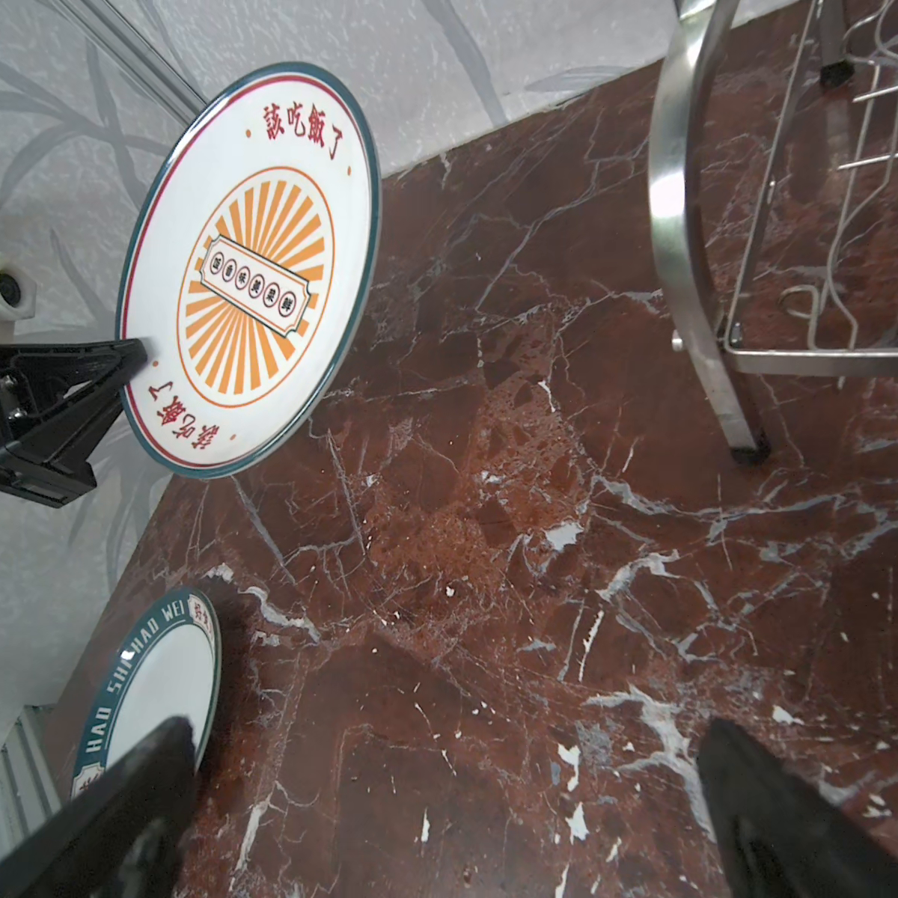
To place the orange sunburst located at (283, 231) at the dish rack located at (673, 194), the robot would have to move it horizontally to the right in the image.
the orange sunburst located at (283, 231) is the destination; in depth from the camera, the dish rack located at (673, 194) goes farther
